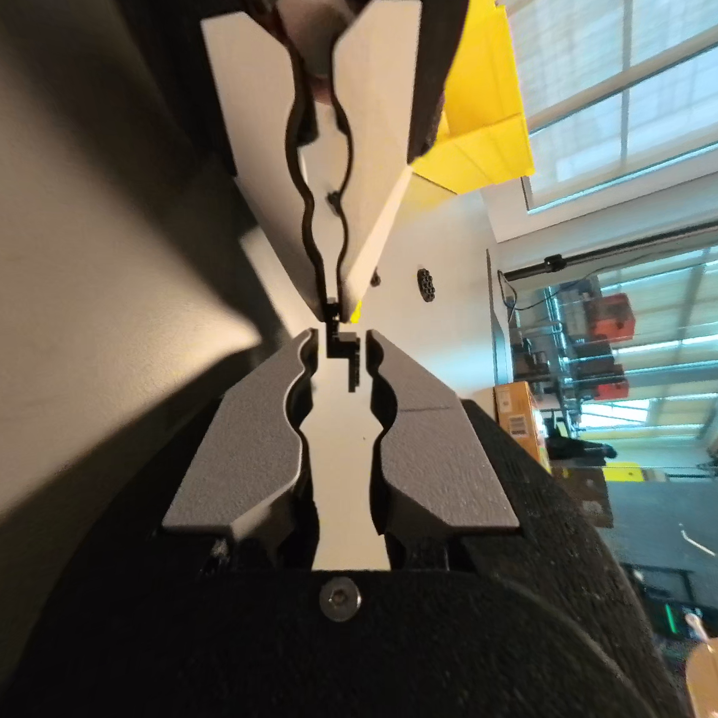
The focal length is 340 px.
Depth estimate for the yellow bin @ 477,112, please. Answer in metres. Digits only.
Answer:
0.488
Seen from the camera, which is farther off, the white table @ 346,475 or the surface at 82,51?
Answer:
white table @ 346,475
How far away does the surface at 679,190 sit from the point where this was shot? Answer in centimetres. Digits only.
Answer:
282.8
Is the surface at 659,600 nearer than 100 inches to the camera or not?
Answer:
Nope.
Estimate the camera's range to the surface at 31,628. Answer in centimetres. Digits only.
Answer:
6.8
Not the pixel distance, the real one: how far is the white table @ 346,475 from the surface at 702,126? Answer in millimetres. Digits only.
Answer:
3874
